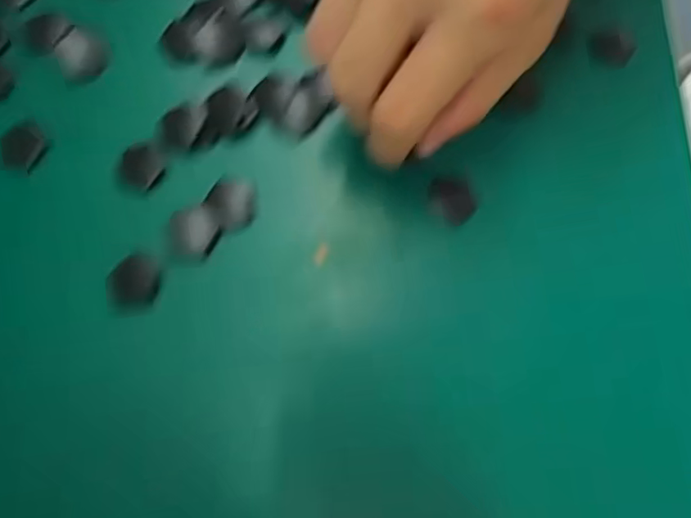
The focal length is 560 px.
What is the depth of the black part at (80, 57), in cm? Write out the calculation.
Opposite edges: (59, 38), (101, 73)
True span: about 2.2 cm
Span in the image = sqrt((101 - 59)^2 + (73 - 38)^2) = 55 px
Depth = focal length * true span / span in the image = 560 * 2.2 / 55 = 22.4 cm
